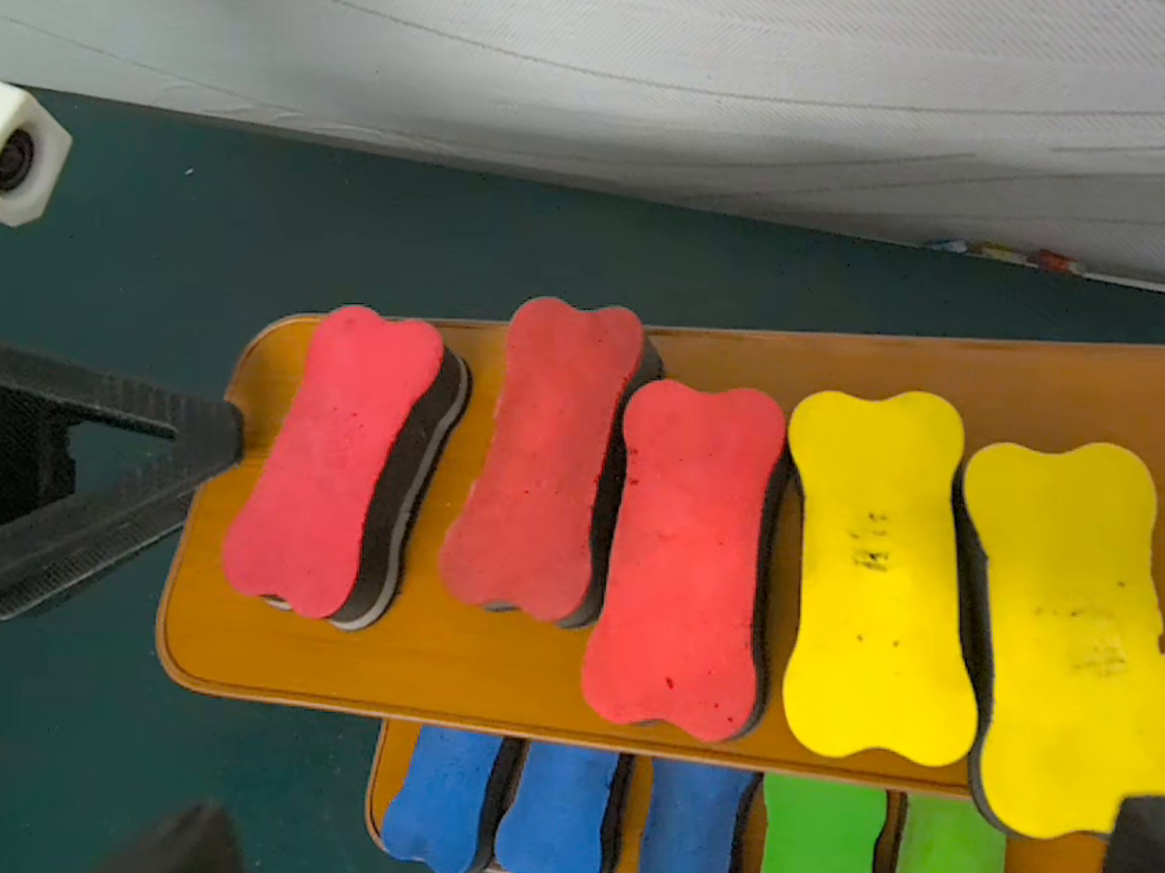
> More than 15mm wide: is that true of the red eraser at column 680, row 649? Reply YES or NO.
YES.
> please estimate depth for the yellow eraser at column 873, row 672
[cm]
17.8cm.
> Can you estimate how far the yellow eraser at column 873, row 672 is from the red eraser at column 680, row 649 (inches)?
1.5in.
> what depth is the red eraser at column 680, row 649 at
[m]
0.191m.
